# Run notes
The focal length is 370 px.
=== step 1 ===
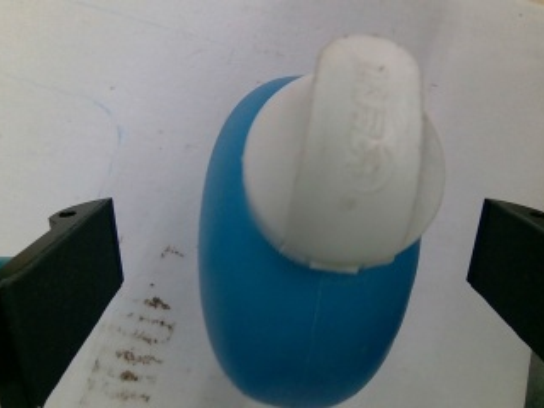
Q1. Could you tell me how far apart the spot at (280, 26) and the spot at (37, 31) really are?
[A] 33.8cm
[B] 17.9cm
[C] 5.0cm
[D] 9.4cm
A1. [B]

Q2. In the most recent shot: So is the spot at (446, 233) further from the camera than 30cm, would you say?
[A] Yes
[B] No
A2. [B]

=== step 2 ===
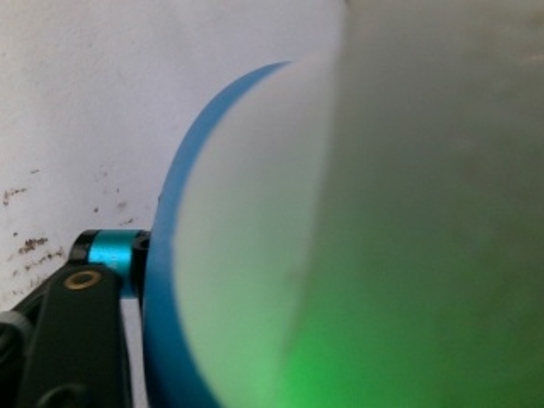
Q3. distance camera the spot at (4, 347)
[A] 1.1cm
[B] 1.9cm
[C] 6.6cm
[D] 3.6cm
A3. [C]

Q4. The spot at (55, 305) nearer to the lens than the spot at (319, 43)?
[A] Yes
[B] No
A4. [A]

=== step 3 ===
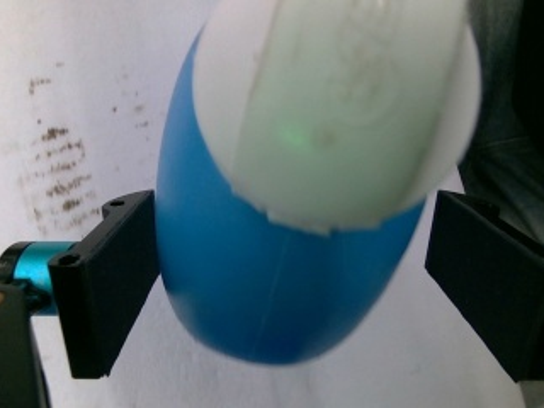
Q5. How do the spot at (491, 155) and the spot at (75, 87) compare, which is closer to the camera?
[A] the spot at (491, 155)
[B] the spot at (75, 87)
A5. [B]

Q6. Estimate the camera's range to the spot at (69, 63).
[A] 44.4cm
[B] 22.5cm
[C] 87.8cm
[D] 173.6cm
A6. [B]

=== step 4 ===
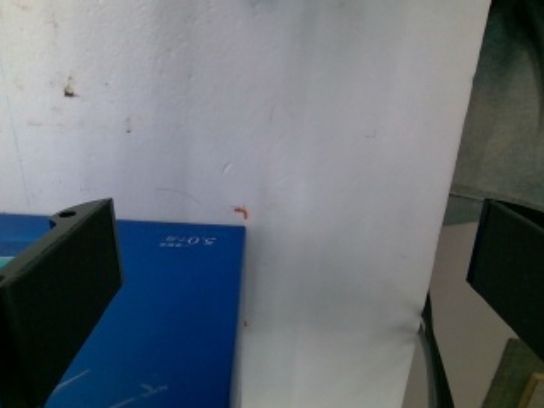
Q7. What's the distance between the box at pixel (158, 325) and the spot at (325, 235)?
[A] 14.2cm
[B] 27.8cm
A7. [A]

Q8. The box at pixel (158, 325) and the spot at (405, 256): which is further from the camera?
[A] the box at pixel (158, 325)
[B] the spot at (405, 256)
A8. [B]

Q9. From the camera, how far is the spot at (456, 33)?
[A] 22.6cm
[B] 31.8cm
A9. [A]

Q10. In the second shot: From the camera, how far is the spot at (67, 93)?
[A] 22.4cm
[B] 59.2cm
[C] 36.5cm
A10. [A]

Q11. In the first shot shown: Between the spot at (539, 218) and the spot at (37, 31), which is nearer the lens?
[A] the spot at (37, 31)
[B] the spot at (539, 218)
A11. [B]

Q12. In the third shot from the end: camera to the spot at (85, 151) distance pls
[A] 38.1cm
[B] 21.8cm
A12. [B]

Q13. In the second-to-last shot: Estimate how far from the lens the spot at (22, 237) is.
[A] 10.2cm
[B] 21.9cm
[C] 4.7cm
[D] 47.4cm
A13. [B]

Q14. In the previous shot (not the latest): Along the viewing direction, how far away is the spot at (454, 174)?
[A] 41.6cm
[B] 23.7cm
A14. [B]

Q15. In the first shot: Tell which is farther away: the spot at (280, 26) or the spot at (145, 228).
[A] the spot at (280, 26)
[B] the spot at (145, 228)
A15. [A]

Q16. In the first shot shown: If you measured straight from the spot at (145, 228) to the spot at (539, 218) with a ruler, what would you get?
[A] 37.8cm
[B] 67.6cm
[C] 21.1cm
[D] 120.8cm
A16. [C]

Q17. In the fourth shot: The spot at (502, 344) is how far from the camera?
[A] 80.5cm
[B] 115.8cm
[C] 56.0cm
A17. [B]

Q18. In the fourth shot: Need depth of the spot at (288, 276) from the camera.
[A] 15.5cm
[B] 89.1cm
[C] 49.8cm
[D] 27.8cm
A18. [D]

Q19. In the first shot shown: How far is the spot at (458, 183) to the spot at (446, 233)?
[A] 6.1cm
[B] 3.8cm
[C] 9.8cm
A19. [B]

